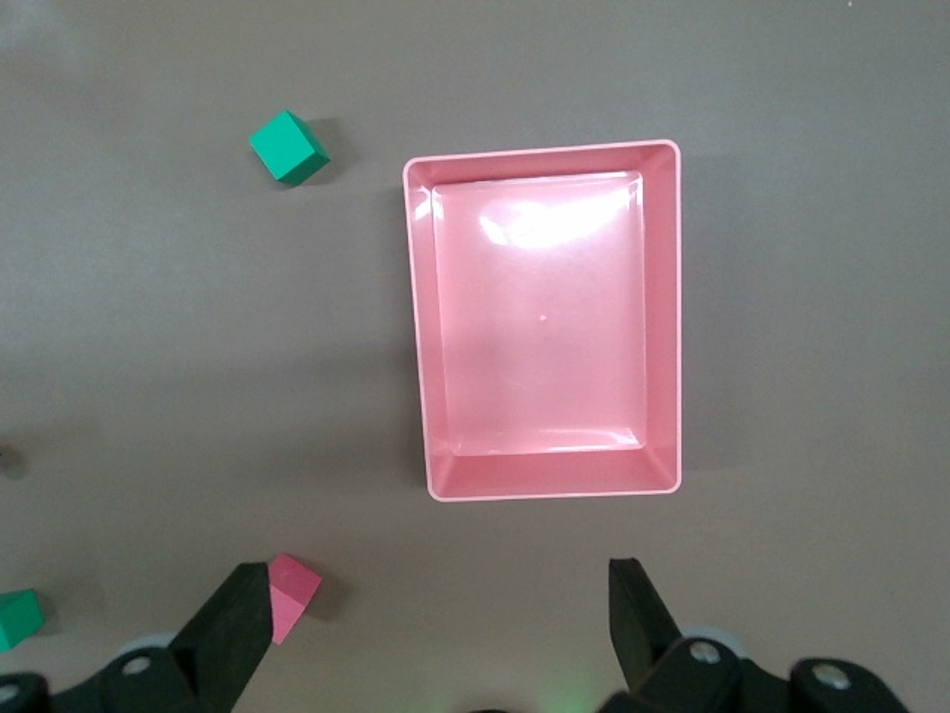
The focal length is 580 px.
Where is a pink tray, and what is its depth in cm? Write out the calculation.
Position in the image: (665, 321)
Opposite edges: (540, 150), (554, 497)
Apparent span = sqrt((554 - 540)**2 + (497 - 150)**2) = 347 px
Physical span ~ 32.5 cm
Depth = focal length * physical span / apparent span = 580 * 32.5 / 347 = 54.3 cm
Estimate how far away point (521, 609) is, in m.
0.681
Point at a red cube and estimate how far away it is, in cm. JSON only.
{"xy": [287, 591], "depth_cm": 63.9}
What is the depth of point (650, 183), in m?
0.562
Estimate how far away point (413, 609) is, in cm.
69.1
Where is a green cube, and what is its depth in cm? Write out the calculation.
Position in the image: (287, 149)
Opposite edges: (265, 167), (311, 132)
Apparent span = sqrt((311 - 265)**2 + (167 - 132)**2) = 58 px
Physical span ~ 5.7 cm
Depth = focal length * physical span / apparent span = 580 * 5.7 / 58 = 57.0 cm
